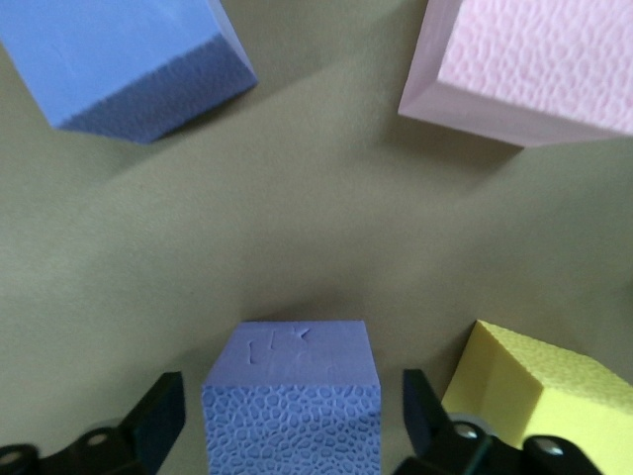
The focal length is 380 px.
Find the distance between the spot at x=196, y=212 and the camera.

The spot at x=196, y=212 lies at roughly 0.177 m from the camera.

How far is the spot at x=311, y=410 from where the picture was taken?

From the viewpoint of this photo, the spot at x=311, y=410 is 0.127 m away.

0.12 m — is the spot at x=470, y=187 closer than that to the camera?

no

Can you measure the spot at x=600, y=124 to the spot at x=90, y=431?

The spot at x=600, y=124 and the spot at x=90, y=431 are 0.168 m apart.

the depth at the spot at x=195, y=72?

Looking through the camera, the spot at x=195, y=72 is about 0.127 m away.

